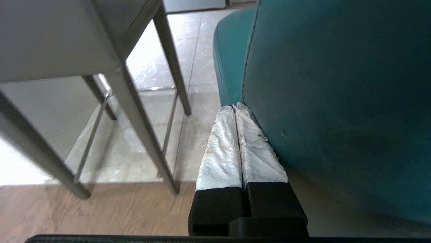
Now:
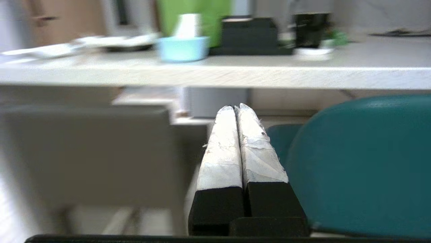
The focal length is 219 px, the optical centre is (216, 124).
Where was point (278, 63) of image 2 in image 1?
out of view
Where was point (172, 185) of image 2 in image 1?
[90, 37]
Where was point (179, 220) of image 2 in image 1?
[119, 87]
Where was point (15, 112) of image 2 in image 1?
out of view
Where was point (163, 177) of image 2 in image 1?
[74, 27]
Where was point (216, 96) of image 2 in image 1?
out of view
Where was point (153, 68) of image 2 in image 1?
out of view
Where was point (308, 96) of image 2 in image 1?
out of view
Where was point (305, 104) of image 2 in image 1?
out of view
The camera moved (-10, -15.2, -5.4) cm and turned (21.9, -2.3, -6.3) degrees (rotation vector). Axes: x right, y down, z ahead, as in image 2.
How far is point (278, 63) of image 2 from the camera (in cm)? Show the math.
Match in image 1: out of view, so can't triangulate
Depth ≈ 44.3 cm
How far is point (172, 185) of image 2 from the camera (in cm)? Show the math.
Match in image 1: (90, 37)
Lens distortion: small
Without the rotation = (90, 37) rotated by (-21.9, 2.3, 6.3) degrees = (116, 114)
Disparity in y = 114 − 185 = -71 px
Pixels from centre = 114 − 124 = -10 px
Depth = (focal length × move down − pixels from centre × move ahead) / disparity = (219 × (-15.2) − (-10) × (-5.4)) / (-71) = (-3328.8 − 54) / (-71) = -3382.8 / (-71) = 47.6 cm
